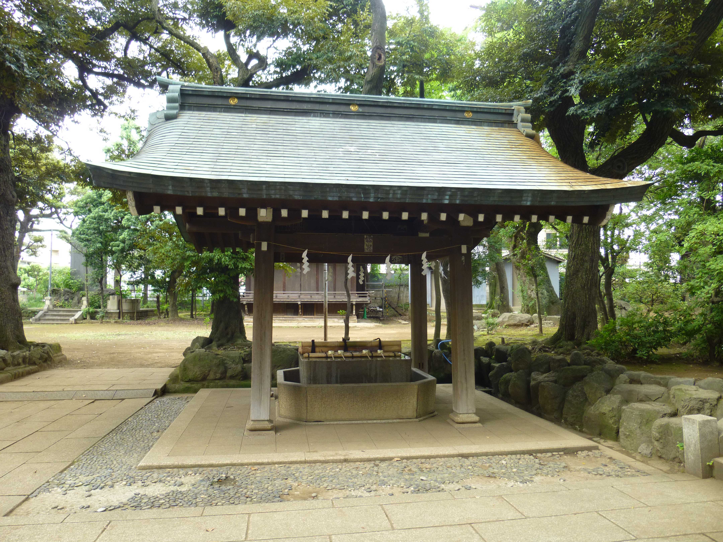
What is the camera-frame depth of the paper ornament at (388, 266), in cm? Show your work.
Edges: (388, 254), (389, 279)
Physical size parallel to the image plane ~ 27.0 cm
Size in pixels = sqrt((389 - 388)**2 + (279 - 254)**2) = 25 px
Focal length ~ 520 px
Distance from the camera = focal length * physical size / size in pixels = 520 * 27.0 / 25 = 561.6 cm
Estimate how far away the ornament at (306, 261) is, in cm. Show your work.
Edges: (303, 251), (306, 273)
Physical size parallel to the image plane ~ 24.6 cm
Size in pixels = sqrt((306 - 303)**2 + (273 - 251)**2) = 22 px
Distance from the camera = focal length * physical size / size in pixels = 520 * 24.6 / 22 = 581.5 cm
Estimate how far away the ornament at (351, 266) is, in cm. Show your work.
Edges: (351, 254), (350, 277)
Physical size parallel to the image plane ~ 27.9 cm
Size in pixels = sqrt((351 - 350)**2 + (277 - 254)**2) = 23 px
Distance from the camera = focal length * physical size / size in pixels = 520 * 27.9 / 23 = 630.8 cm
